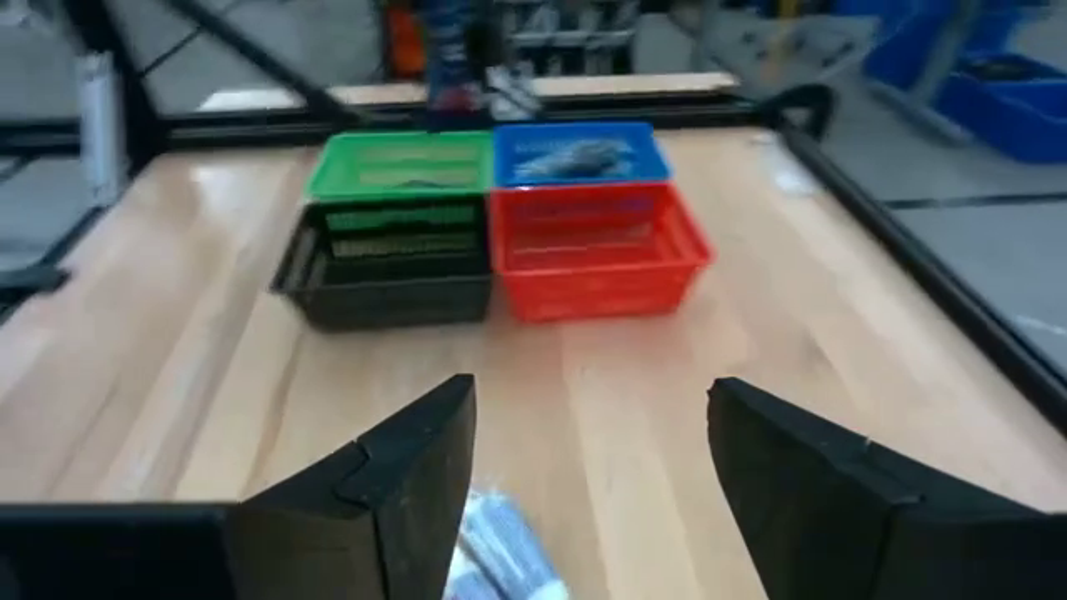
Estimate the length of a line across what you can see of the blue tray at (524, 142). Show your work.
Actual span ≈ 14.6 cm
Edges: (496, 156), (659, 150)
Span in pixels = √((659 − 496)² + (156 − 150)²) = 163 px
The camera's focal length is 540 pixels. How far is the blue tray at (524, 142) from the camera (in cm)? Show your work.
Distance from the camera = focal length × actual span / span in pixels = 540 × 14.6 / 163 = 48.4 cm
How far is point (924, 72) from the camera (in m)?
2.56
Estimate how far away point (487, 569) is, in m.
0.26
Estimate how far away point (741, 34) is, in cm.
315.5
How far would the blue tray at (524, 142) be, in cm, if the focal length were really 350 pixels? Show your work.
Distance from the camera = focal length × actual span / span in pixels = 350 × 14.6 / 163 = 31.3 cm
